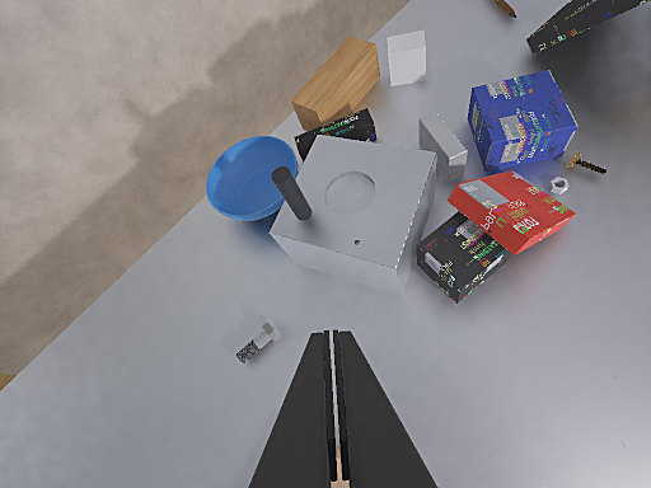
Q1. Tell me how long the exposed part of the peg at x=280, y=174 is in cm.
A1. approximately 5.4 centimetres

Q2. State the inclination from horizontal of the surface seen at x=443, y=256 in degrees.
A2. approximately 0 degrees

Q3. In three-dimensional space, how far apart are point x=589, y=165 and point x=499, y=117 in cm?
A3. approximately 9.0 centimetres

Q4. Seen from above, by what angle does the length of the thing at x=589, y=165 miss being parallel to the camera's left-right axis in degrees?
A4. approximately 41 degrees

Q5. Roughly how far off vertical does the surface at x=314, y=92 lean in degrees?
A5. approximately 90 degrees

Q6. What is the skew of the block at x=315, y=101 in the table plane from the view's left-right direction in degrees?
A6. approximately 51 degrees

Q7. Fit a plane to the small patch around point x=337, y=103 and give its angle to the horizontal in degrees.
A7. approximately 90 degrees

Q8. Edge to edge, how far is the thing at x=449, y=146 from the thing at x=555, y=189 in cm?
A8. approximately 7.5 centimetres

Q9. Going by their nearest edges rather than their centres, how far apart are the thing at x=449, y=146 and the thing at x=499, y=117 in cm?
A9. approximately 2.0 centimetres

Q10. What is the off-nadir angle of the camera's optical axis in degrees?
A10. approximately 29 degrees

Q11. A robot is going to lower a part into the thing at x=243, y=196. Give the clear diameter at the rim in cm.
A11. approximately 10.0 centimetres

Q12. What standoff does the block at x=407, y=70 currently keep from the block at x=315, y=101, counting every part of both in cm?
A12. approximately 1.3 centimetres

